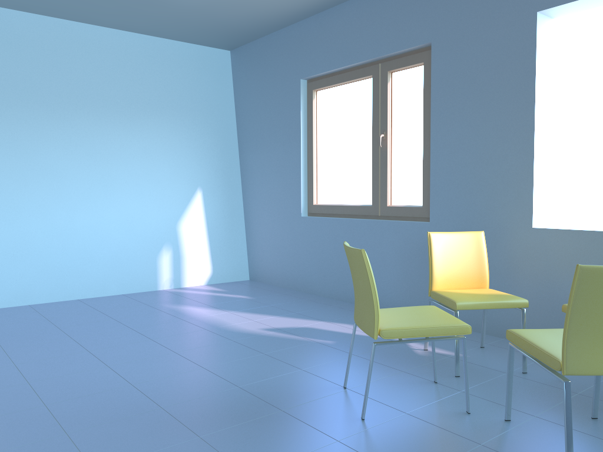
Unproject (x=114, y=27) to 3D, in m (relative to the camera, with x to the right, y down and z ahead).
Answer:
(-1.77, -1.87, 4.93)

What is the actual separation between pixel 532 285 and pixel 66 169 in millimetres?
3838

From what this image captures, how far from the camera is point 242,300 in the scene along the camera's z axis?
4.55 m

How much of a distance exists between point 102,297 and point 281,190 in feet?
6.31

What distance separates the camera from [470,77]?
342cm

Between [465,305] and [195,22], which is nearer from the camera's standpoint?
[465,305]

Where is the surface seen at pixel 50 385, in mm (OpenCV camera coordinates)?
(-1220, 776, 2544)

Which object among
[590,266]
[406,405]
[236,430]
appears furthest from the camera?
[406,405]

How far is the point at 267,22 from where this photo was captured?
4.81 m

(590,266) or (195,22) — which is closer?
(590,266)

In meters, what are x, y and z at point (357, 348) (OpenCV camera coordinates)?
(0.34, 0.73, 3.12)

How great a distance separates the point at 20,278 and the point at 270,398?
3.00 meters

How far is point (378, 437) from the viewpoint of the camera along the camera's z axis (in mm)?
1976

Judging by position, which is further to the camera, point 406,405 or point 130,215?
point 130,215

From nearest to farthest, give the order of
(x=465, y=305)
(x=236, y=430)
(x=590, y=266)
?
(x=590, y=266) < (x=236, y=430) < (x=465, y=305)

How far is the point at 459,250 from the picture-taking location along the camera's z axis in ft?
9.92

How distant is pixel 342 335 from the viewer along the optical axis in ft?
11.2

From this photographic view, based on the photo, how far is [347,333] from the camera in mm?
3439

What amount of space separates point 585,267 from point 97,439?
182cm

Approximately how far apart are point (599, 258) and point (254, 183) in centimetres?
344

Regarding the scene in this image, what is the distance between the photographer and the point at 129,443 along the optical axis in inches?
76.5

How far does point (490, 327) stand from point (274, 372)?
1524 millimetres

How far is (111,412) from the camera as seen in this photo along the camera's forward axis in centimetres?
222
